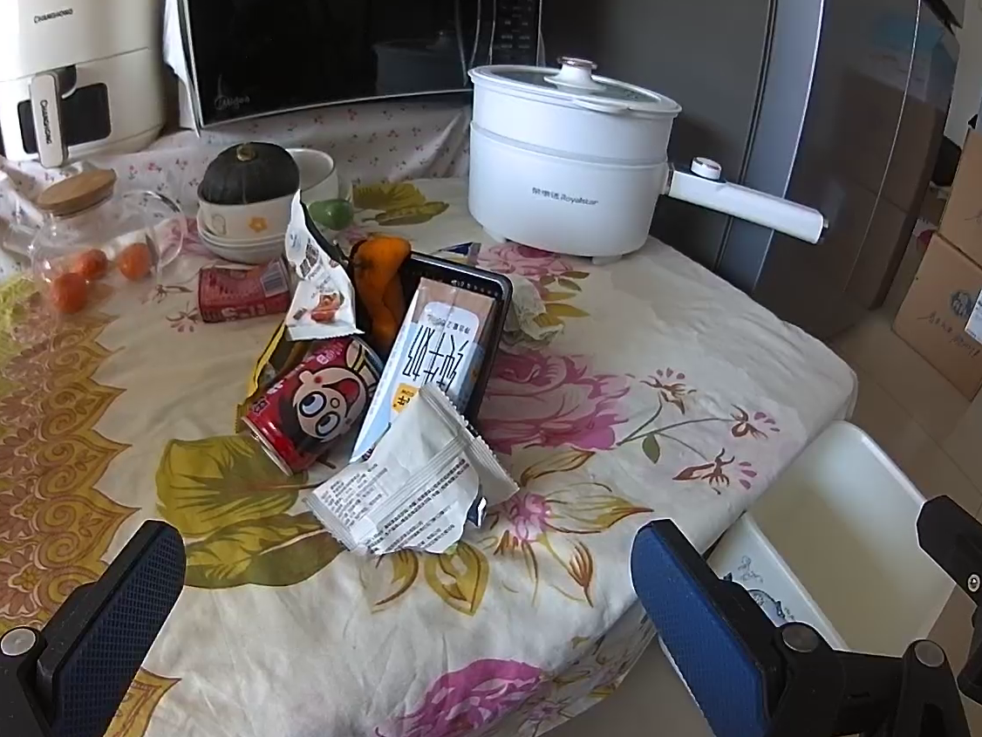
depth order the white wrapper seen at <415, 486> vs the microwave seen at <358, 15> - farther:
The microwave
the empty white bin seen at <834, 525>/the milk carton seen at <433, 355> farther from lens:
The empty white bin
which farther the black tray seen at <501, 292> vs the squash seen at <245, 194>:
The squash
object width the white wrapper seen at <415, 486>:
9.5 cm
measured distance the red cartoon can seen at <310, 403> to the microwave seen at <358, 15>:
48.0 cm
